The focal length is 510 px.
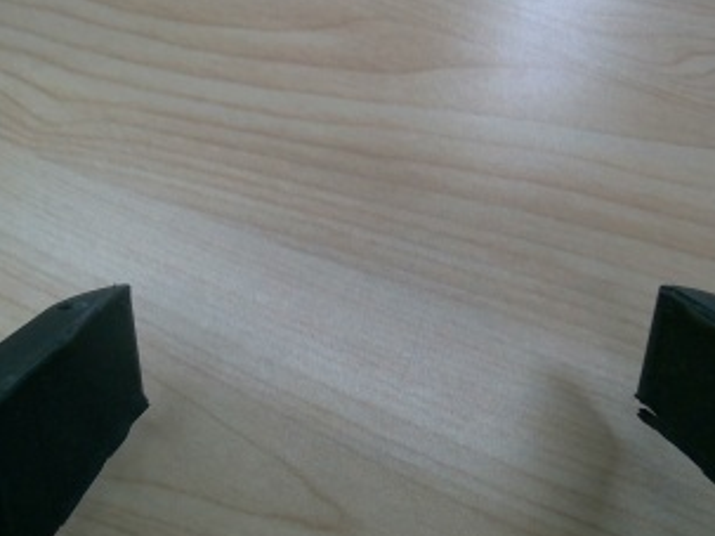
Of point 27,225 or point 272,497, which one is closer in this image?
point 272,497

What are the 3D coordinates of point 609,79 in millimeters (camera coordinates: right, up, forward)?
(72, 54, 148)

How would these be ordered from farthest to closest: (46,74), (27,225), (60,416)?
(46,74) → (27,225) → (60,416)

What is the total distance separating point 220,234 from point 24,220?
0.047 meters

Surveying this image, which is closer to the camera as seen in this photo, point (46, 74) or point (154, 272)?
point (154, 272)

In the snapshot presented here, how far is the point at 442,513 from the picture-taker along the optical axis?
96mm

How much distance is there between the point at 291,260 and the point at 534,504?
7.0 cm

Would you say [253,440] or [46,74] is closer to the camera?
[253,440]

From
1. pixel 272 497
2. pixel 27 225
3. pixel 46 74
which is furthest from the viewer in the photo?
pixel 46 74

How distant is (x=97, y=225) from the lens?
0.120 metres

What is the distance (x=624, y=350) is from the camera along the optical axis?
0.113 m

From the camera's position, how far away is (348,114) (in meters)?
0.138

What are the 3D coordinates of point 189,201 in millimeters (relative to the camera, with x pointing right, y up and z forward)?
(-41, 16, 124)

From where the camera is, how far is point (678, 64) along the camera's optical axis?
15.2 centimetres

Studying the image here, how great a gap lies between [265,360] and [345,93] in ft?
0.253

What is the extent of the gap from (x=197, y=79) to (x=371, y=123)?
0.051m

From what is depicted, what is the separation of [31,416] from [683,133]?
15.9cm

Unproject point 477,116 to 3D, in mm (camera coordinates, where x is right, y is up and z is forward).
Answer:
(32, 41, 139)

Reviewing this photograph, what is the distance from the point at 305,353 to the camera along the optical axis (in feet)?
0.356

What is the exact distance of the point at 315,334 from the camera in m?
0.110

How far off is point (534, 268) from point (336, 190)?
0.051 metres

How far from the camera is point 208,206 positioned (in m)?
0.123

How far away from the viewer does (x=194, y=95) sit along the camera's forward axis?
13.9cm
